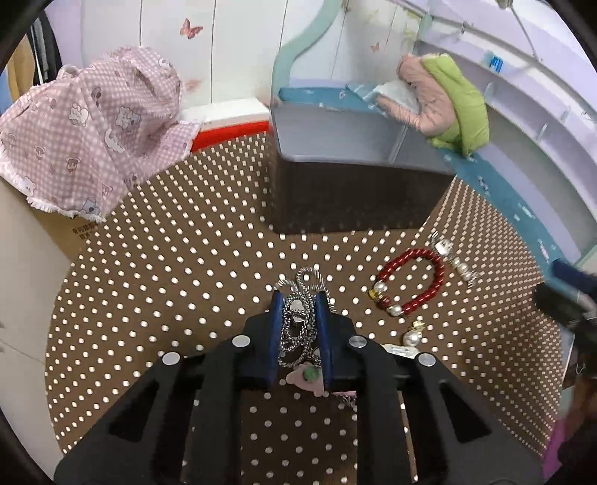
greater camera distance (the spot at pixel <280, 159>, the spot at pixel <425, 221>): spot at pixel <425, 221>
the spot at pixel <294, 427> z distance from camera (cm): 9.4
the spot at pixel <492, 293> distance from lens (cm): 16.1
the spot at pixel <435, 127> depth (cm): 94.4
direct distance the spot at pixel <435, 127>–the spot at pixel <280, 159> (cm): 123.2
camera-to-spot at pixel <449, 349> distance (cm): 12.7
